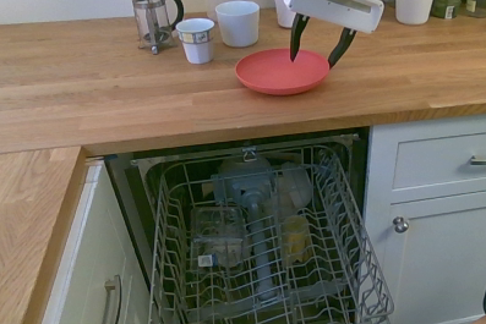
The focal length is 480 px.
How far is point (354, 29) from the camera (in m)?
0.979
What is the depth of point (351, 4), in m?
0.937
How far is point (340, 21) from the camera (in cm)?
95.0
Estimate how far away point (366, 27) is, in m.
0.976
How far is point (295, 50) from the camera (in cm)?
96.7
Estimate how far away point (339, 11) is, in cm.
93.6
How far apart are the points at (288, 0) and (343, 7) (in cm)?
11.2
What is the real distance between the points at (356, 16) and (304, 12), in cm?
11.0
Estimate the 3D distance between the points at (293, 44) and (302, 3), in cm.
9.3
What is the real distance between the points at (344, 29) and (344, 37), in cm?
1.4
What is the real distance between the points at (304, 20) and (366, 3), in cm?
12.8
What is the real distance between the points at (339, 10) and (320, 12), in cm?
4.0
